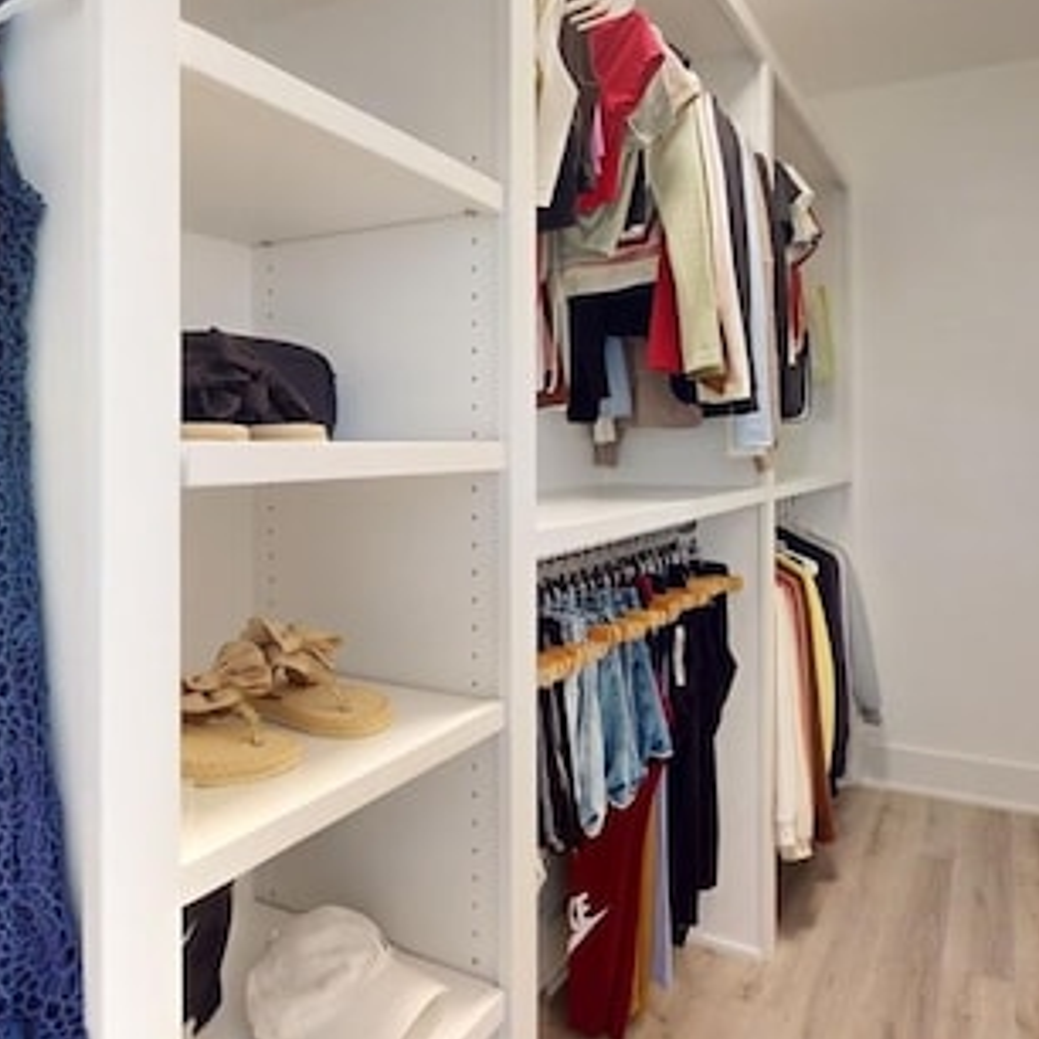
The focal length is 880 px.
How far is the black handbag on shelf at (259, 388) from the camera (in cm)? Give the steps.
Opposite edges: (181, 374), (337, 387)
True size ≈ 15.4 cm
Apparent size = sqrt((337 - 181)^2 + (387 - 374)^2) = 157 px
Distance = focal length * true size / apparent size = 880 * 15.4 / 157 = 86.3 cm
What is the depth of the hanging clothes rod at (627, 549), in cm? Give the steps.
Opposite edges: (537, 572), (694, 534)
True size ≈ 33.6 cm
Apparent size = sqrt((694 - 537)^2 + (572 - 534)^2) = 162 px
Distance = focal length * true size / apparent size = 880 * 33.6 / 162 = 182.5 cm
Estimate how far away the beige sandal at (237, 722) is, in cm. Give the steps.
Opposite edges: (239, 638), (239, 783)
True size ≈ 13.5 cm
Apparent size = 783 - 638 = 145 px
Distance = focal length * true size / apparent size = 880 * 13.5 / 145 = 81.9 cm
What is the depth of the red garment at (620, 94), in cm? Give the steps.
Opposite edges: (626, 12), (616, 199)
True size ≈ 30.8 cm
Apparent size = sqrt((626 - 616)^2 + (199 - 12)^2) = 187 px
Distance = focal length * true size / apparent size = 880 * 30.8 / 187 = 144.9 cm
